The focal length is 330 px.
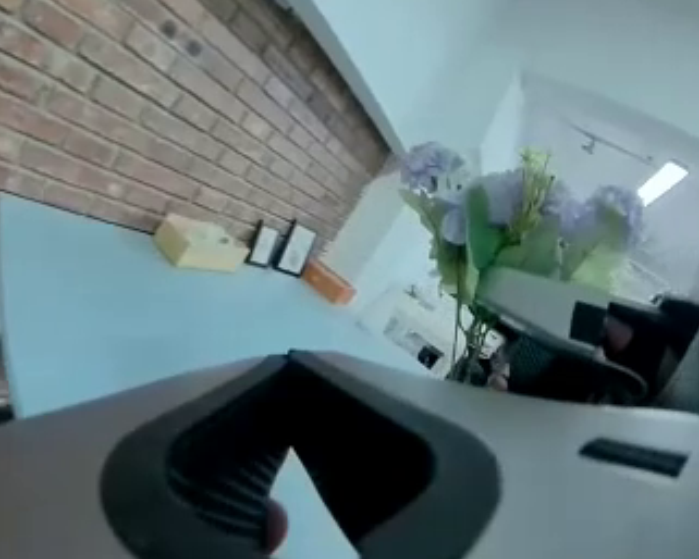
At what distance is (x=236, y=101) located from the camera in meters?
0.685

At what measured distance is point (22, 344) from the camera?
0.264 meters

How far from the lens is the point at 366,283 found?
1.617m

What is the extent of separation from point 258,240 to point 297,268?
276 mm

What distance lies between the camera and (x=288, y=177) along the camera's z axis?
3.336 ft

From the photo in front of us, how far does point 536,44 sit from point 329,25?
52.95 inches

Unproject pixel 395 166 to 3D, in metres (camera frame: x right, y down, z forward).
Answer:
(0.223, -0.512, 1.462)

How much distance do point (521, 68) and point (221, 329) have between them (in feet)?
5.643

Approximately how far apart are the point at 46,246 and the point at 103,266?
10.7cm

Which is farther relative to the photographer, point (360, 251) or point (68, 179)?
point (360, 251)

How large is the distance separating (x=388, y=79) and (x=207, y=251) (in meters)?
0.747

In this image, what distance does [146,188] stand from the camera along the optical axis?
643mm

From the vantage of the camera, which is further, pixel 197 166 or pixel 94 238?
pixel 197 166

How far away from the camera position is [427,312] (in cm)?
240.8

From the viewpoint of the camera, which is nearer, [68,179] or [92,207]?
[68,179]

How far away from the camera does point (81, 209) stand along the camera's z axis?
21.44 inches

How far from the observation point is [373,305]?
49.17 inches

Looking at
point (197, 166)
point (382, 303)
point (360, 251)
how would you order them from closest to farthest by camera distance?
point (197, 166)
point (382, 303)
point (360, 251)

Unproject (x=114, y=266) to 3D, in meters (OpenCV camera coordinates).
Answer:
(-0.428, -0.004, 0.515)

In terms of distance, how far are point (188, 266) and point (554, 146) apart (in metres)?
4.298

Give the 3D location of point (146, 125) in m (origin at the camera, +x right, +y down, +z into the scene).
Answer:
(-0.423, -0.312, 0.548)

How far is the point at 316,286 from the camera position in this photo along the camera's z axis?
132.0 cm

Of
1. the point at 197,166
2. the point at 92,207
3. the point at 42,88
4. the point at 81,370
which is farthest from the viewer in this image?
the point at 197,166
